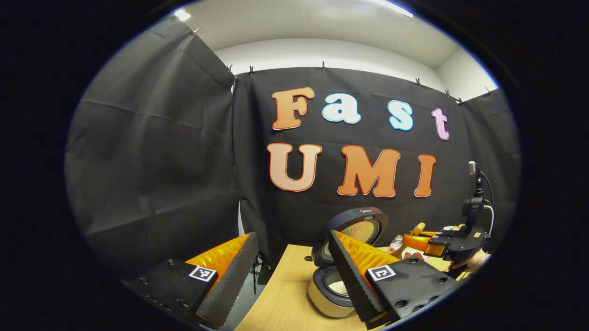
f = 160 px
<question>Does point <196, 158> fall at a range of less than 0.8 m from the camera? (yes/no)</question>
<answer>yes</answer>
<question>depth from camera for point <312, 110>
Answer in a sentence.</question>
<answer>The depth of point <312, 110> is 0.882 m.</answer>
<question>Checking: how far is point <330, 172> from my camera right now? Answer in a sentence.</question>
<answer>Seen from the camera, point <330, 172> lies at a depth of 0.845 m.</answer>
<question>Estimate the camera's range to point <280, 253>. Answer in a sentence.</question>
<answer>The estimated depth of point <280, 253> from the camera is 1.024 m.</answer>
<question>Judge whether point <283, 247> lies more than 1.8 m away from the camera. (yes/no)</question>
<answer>no</answer>
